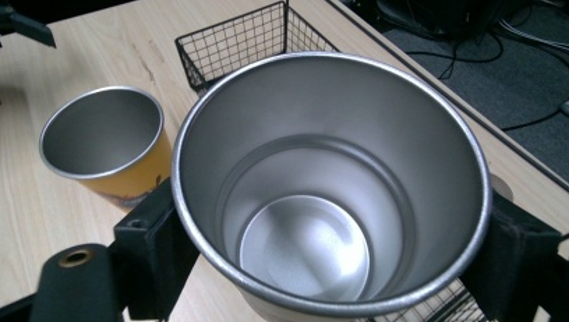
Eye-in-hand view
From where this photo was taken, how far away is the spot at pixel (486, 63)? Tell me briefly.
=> It's about 145.8 cm away.
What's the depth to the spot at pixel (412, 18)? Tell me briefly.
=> 157.0 cm, roughly.
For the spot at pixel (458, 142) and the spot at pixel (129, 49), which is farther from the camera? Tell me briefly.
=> The spot at pixel (129, 49) is further.
